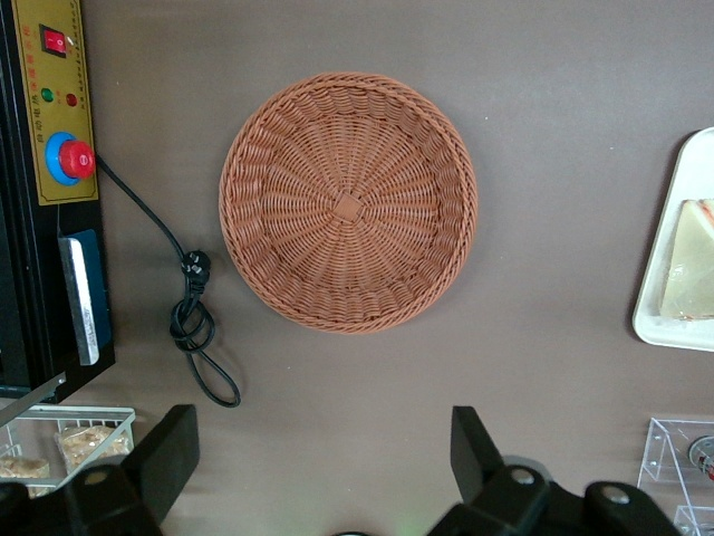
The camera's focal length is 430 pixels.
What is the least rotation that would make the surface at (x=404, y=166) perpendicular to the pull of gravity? about 1 deg
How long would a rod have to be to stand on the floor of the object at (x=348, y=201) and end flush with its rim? about 45 millimeters
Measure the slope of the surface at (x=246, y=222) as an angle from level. about 59 deg
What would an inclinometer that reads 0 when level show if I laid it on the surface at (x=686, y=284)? about 6 deg
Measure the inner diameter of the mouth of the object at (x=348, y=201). about 273 millimeters
